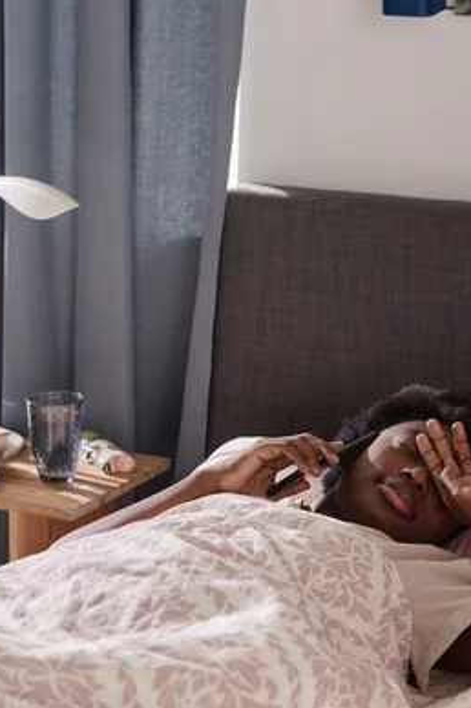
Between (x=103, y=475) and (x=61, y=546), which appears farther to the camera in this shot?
(x=103, y=475)

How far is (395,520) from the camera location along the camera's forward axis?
2.12m

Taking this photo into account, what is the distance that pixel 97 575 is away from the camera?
177 centimetres

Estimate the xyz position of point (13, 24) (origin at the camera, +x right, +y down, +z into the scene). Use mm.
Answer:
(-402, -598, 2794)

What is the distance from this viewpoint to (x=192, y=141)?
2807 mm

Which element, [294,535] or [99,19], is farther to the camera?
[99,19]

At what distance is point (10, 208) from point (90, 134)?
0.21 meters

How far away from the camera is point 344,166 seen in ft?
9.08

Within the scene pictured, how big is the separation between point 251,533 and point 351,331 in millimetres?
786

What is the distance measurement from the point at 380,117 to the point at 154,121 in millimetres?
411

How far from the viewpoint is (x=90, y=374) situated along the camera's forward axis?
2842 millimetres

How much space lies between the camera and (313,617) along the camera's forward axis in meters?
1.71

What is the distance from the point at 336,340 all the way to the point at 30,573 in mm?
874

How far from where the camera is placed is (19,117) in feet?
9.25

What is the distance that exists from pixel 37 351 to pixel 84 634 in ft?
4.16

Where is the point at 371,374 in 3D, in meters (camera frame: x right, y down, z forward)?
(0.23, 0.04, 2.58)

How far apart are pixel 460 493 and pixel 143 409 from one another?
3.11ft

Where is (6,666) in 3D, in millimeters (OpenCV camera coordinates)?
(-227, 310, 1522)

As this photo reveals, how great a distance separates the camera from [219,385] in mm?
2701

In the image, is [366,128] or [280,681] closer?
[280,681]

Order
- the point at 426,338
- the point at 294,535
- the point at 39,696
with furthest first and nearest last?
the point at 426,338 > the point at 294,535 > the point at 39,696

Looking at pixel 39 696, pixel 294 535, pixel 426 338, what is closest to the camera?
pixel 39 696

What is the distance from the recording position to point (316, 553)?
71.8 inches
